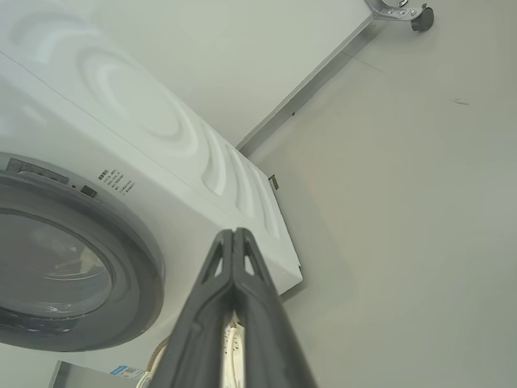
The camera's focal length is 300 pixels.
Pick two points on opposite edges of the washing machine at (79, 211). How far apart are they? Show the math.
True size ~ 79.6 cm
Edge pixels: (79, 13), (79, 365)
Size in pixels = 365 - 13 = 352 px
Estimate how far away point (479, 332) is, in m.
0.38
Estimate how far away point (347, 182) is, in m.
0.71
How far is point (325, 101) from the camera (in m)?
0.98
